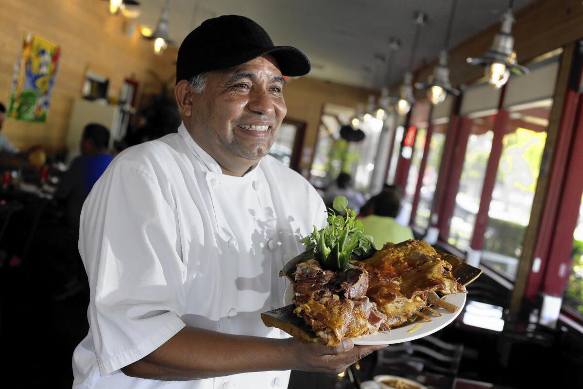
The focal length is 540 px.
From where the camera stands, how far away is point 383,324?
1.15 m

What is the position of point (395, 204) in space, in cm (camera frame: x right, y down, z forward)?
(88, 8, 453)

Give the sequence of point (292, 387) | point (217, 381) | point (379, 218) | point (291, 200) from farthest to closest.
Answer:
point (379, 218) > point (292, 387) > point (291, 200) > point (217, 381)

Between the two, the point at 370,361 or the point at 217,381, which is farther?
the point at 370,361

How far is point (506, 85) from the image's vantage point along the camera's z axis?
595cm

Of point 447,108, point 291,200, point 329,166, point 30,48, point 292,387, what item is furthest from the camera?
point 329,166

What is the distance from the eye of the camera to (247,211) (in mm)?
1415

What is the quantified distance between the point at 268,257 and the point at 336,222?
0.66 feet

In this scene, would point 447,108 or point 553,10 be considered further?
point 447,108

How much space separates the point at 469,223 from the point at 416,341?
10.6 feet

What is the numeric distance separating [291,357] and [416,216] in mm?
8311

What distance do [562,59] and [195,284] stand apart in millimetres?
4373

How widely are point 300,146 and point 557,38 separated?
9.28 m

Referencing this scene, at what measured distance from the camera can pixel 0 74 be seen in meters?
5.78

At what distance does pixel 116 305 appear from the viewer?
42.4 inches

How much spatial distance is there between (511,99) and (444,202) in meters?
2.11

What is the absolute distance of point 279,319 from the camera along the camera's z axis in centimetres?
105

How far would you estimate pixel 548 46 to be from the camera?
4.81 meters

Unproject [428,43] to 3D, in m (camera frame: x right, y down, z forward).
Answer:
(1.91, -2.11, 7.51)

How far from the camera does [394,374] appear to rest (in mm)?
2609

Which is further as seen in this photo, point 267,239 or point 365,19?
point 365,19

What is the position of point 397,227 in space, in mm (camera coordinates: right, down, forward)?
(873, 275, 4441)

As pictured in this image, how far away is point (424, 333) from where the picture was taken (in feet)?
3.70
